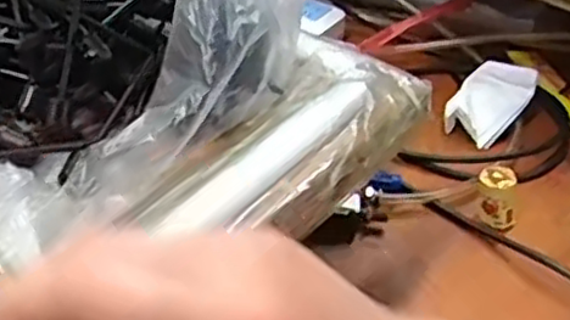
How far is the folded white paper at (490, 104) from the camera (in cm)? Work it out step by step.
Endpoints: (535, 69), (476, 147)
True size ≈ 8.2 cm
Apparent size = √((535 - 476)² + (147 - 69)²) = 98 px
Focal length ≈ 820 px
Depth = focal length · true size / apparent size = 820 · 8.2 / 98 = 68.6 cm
